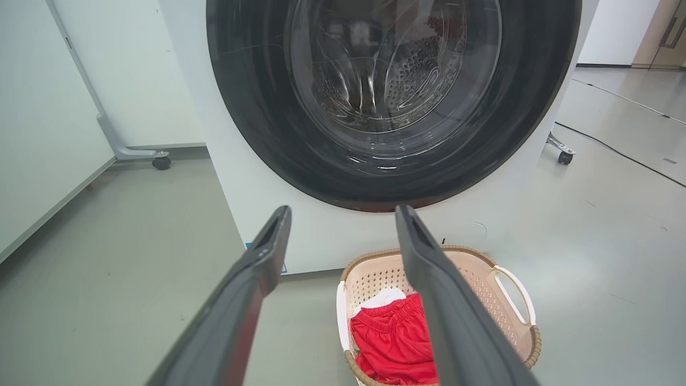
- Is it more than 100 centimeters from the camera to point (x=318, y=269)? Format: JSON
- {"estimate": false}
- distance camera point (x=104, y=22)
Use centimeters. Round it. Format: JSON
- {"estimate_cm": 84}
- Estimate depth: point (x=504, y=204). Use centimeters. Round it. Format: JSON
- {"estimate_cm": 56}
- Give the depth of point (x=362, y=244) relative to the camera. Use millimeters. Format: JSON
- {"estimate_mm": 587}
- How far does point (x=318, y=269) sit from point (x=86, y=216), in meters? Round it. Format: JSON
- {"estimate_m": 0.79}
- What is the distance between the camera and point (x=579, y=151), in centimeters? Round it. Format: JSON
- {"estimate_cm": 120}
